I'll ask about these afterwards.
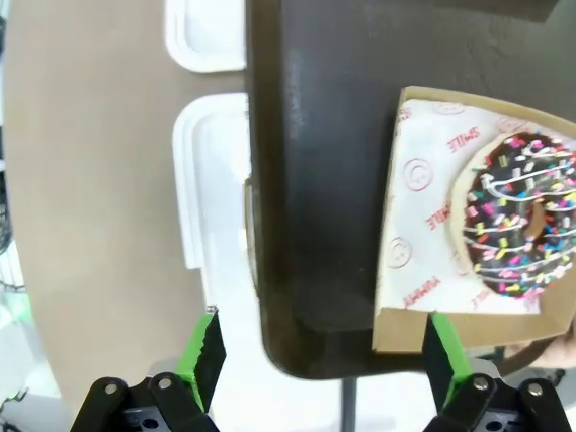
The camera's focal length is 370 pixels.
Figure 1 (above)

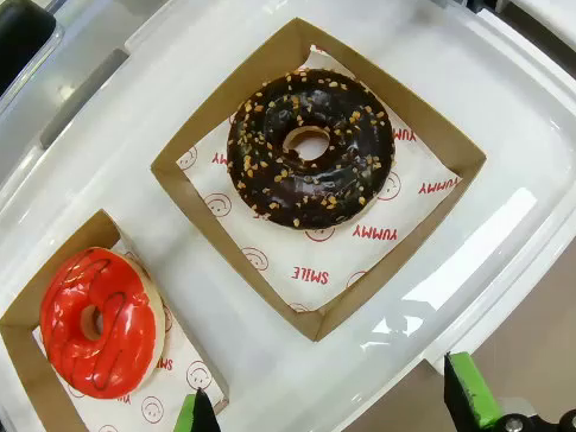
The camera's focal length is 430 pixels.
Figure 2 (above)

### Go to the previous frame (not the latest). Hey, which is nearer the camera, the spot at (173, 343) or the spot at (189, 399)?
The spot at (189, 399)

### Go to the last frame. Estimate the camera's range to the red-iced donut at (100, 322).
Approximately 242 millimetres

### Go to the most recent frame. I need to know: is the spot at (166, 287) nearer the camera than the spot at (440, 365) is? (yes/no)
No

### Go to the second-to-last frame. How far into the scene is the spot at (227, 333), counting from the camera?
Approximately 418 millimetres

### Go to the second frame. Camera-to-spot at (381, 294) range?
Approximately 233 millimetres

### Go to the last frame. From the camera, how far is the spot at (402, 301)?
Approximately 230 millimetres

